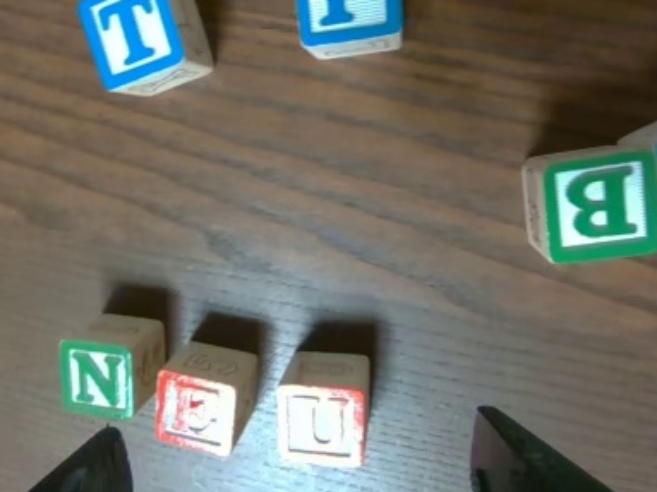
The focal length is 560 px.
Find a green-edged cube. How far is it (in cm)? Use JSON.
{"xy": [589, 187], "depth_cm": 15.8}
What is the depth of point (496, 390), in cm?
20.7
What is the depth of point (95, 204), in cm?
22.5
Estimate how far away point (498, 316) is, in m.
0.201
